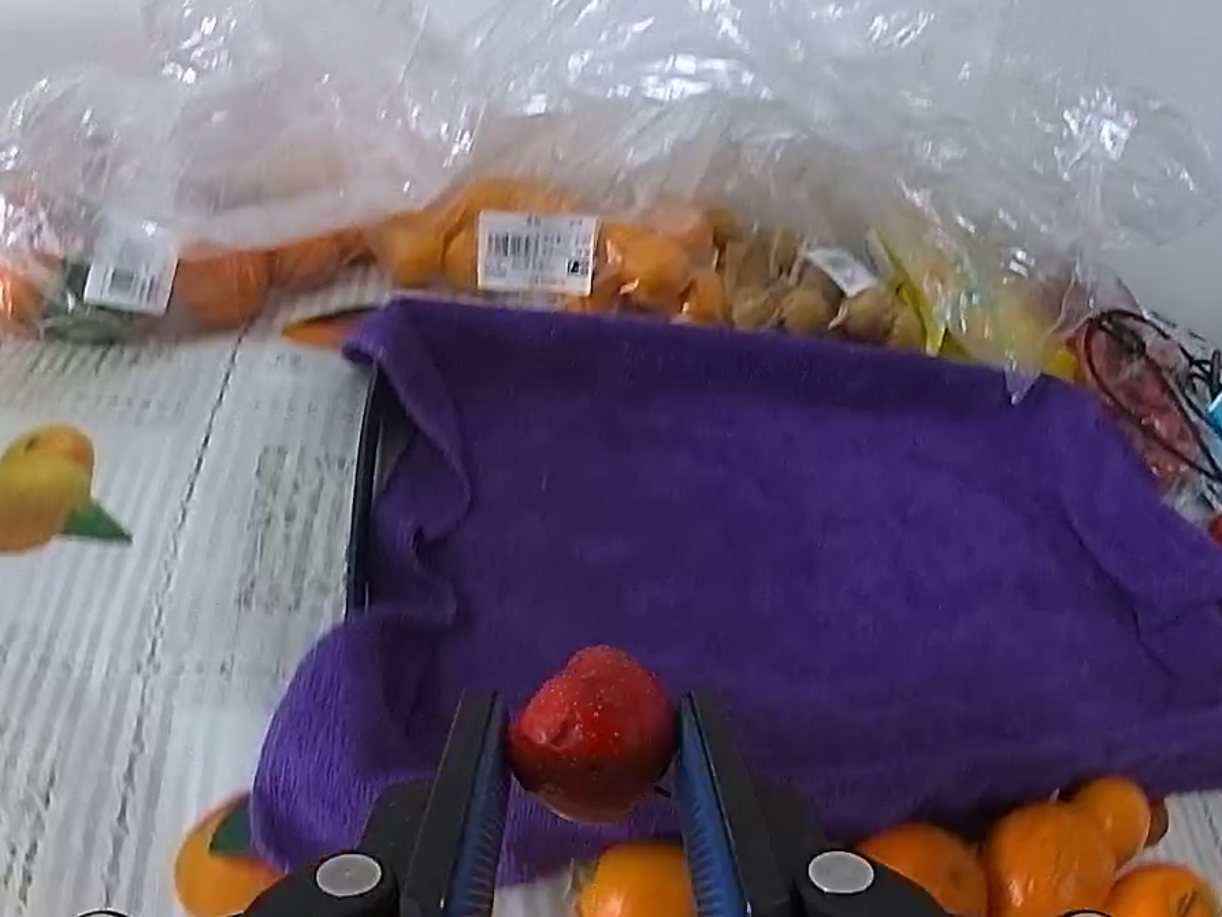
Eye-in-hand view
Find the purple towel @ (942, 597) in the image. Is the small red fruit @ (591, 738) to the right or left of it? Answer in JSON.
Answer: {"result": "left"}
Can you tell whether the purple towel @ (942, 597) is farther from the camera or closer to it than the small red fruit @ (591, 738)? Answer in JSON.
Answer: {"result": "farther"}
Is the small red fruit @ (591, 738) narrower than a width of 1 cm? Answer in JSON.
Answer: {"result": false}
